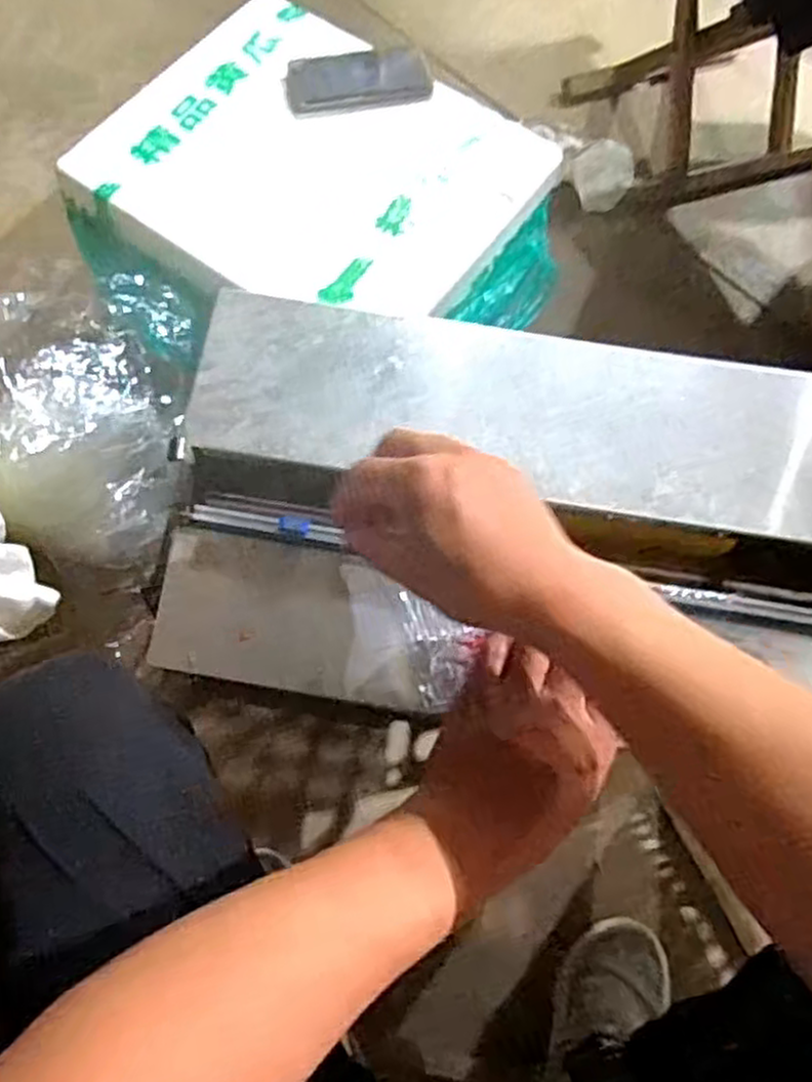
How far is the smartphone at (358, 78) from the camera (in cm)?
90.1
